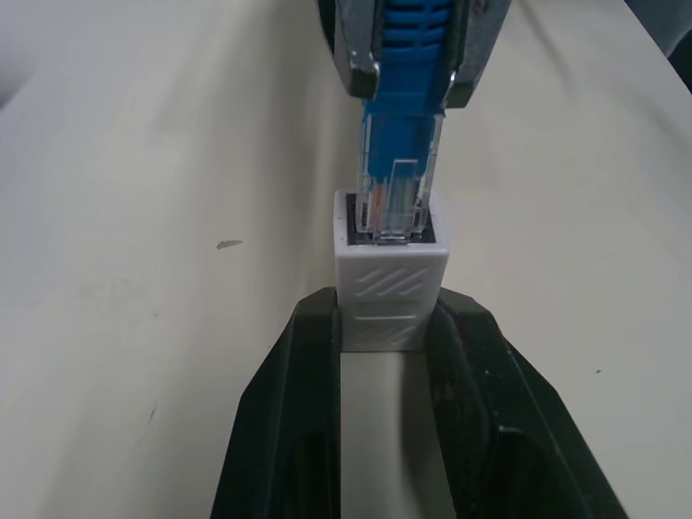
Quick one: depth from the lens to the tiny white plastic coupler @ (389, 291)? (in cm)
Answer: 8.1 centimetres from the camera.
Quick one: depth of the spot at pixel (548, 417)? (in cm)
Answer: 6.1 centimetres from the camera.
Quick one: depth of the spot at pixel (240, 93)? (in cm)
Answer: 17.1 centimetres from the camera.
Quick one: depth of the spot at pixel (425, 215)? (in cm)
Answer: 7.4 centimetres from the camera.
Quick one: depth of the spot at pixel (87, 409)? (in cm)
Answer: 9.5 centimetres from the camera.
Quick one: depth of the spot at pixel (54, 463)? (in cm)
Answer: 8.8 centimetres from the camera.
